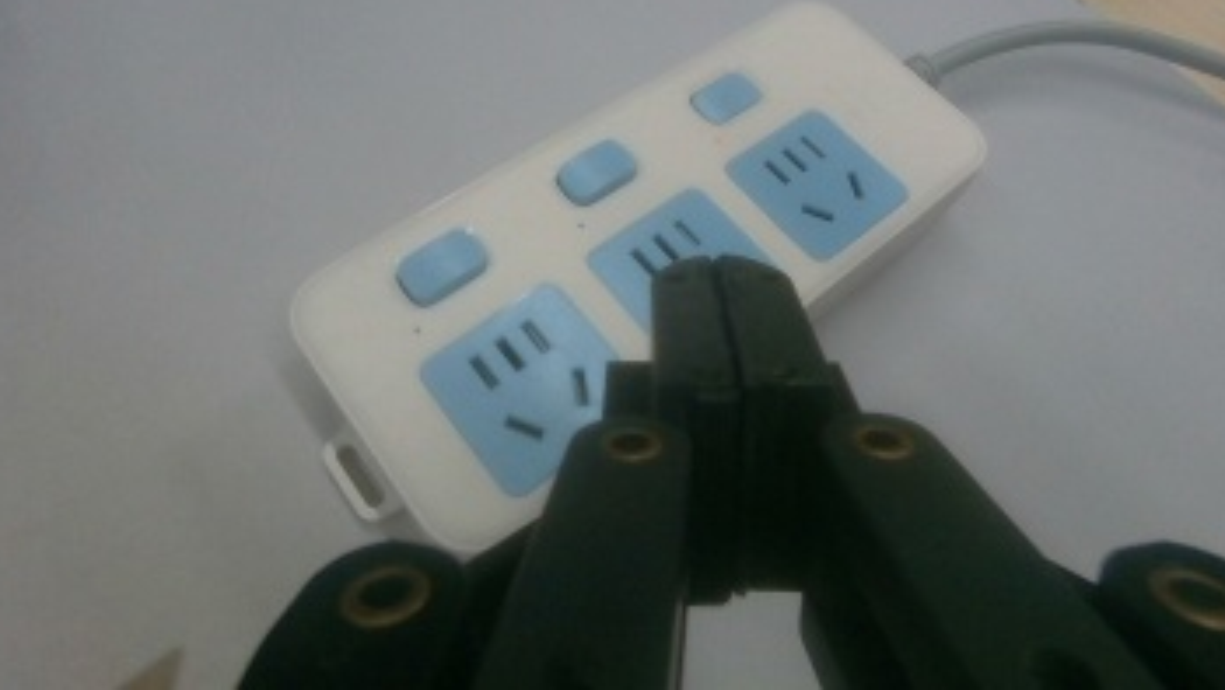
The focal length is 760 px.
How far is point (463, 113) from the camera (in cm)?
22.1
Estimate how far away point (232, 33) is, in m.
0.225
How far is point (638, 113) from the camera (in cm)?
19.1
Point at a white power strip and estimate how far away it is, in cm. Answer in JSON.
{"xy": [789, 155], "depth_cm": 18.9}
